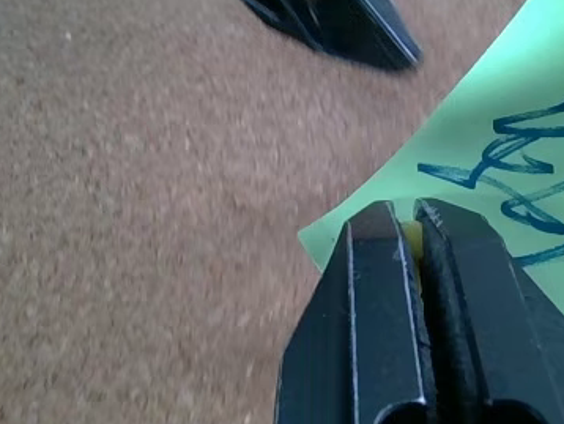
The surface at 216,202 has a depth from the camera of 7.4 inches.
From the lens, the surface at 552,251 is about 4.3 inches away.
From where the picture was taken, the surface at 66,212 is about 7.4 inches away.
The depth at the surface at 257,390 is 6.3 inches.
The surface at 48,188 is at a depth of 7.6 inches.
From the viewpoint of this photo, the surface at 114,374 is 6.5 inches away.
Looking through the camera, the surface at 525,360 is about 2.4 inches away.
The estimated distance from the surface at 48,188 to the surface at 525,360 is 6.4 inches.
